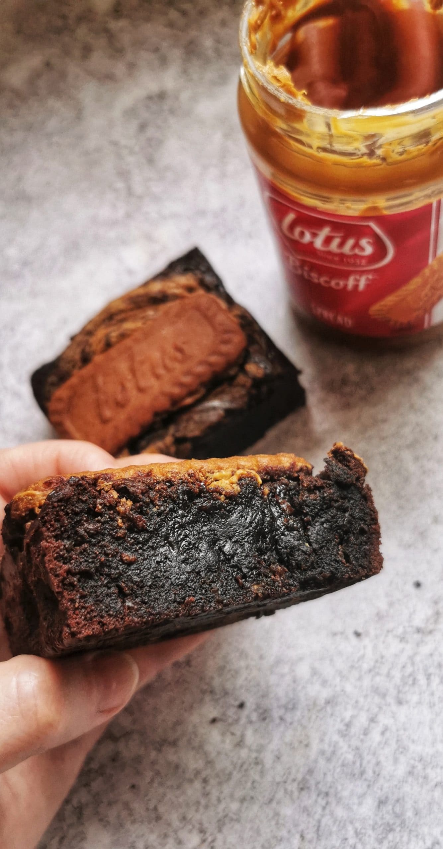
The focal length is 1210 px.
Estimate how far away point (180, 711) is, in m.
0.332
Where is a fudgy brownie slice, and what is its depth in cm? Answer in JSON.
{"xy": [169, 371], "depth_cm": 33.2}
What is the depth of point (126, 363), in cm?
33.3
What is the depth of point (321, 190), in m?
0.288
